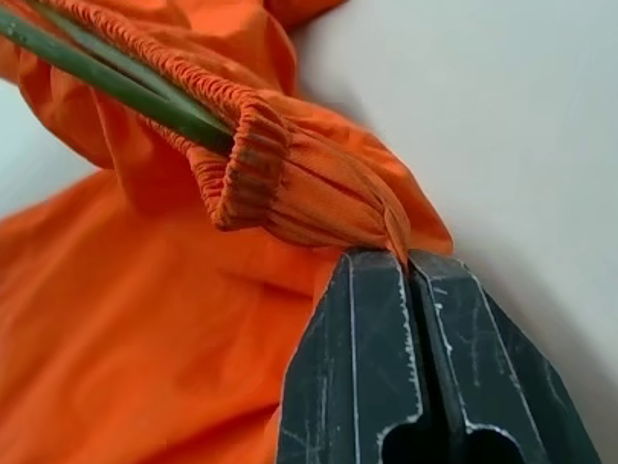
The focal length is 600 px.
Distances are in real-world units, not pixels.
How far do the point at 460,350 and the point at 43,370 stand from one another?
240 mm

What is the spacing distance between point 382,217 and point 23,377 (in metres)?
0.224

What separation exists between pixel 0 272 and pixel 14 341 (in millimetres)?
65

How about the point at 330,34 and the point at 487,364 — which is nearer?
the point at 487,364

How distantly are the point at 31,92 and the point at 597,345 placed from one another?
0.802ft

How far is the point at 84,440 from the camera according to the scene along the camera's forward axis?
0.724ft

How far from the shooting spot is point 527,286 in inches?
7.56

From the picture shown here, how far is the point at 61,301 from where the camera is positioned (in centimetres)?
28.2

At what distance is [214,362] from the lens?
0.211 meters

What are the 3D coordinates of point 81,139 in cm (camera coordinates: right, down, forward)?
(-9.5, -3.9, 26.2)

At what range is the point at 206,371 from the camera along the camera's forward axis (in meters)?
0.210

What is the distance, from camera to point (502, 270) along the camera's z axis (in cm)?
20.0

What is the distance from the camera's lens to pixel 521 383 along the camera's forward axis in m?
0.060

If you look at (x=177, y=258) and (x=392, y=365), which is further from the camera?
(x=177, y=258)

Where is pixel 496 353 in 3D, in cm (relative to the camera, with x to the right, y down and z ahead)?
(2.0, 1.3, 6.3)

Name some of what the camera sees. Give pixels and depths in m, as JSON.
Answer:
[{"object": "waistband", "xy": [258, 159], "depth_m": 0.099}]

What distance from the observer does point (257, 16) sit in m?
0.267
